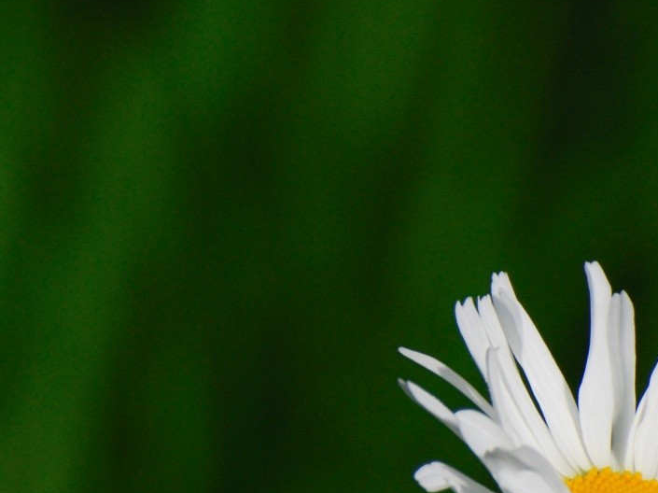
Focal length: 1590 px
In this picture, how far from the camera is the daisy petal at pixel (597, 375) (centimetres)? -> 14 centimetres
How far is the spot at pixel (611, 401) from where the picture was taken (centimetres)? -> 14 centimetres
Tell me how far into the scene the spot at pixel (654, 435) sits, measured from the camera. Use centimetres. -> 14 centimetres
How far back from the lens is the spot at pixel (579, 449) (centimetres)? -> 14 centimetres
